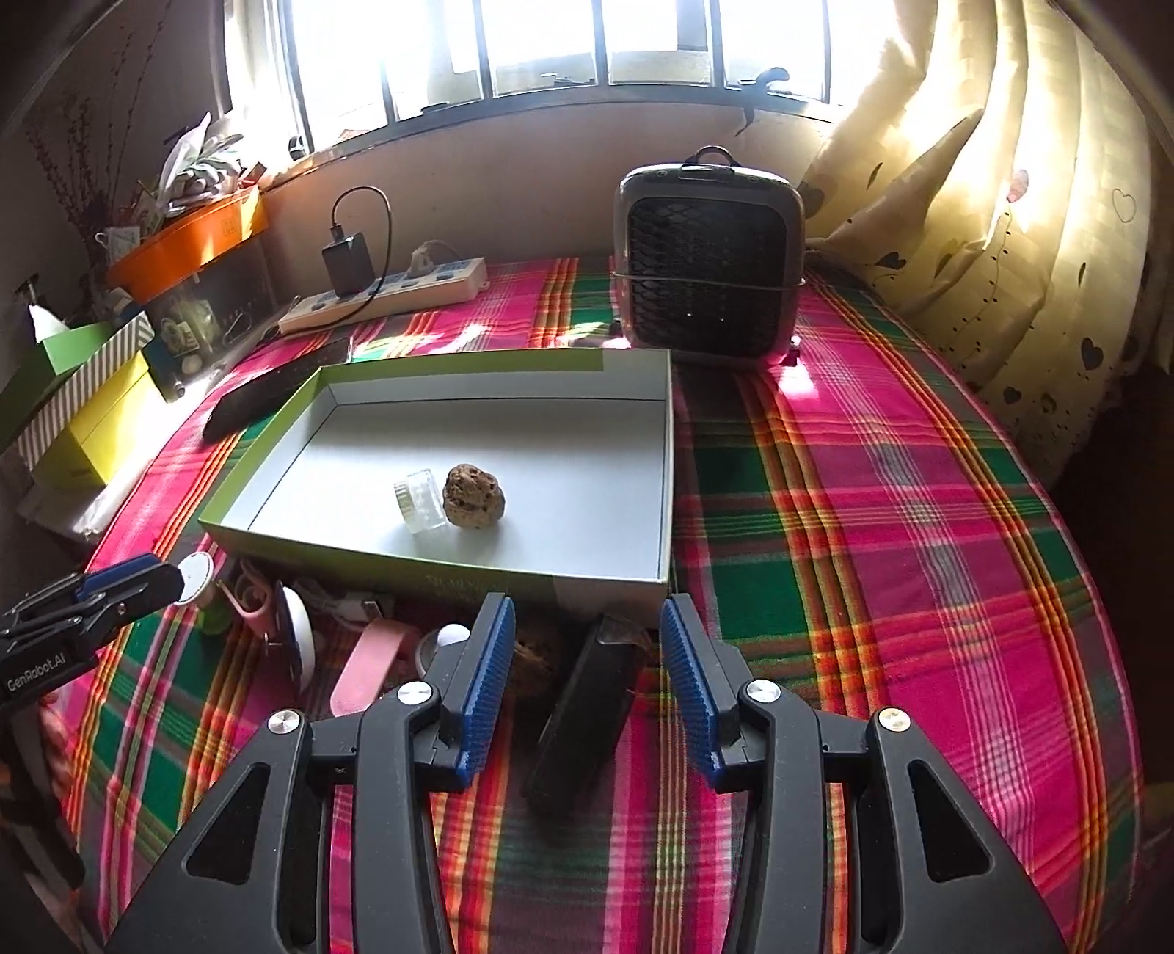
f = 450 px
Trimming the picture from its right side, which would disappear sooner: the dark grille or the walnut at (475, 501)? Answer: The dark grille.
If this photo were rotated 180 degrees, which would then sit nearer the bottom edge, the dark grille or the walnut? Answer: The dark grille.
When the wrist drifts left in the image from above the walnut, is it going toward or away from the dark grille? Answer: Away from.
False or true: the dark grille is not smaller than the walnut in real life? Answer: True.
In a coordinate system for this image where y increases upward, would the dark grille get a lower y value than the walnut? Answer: No.
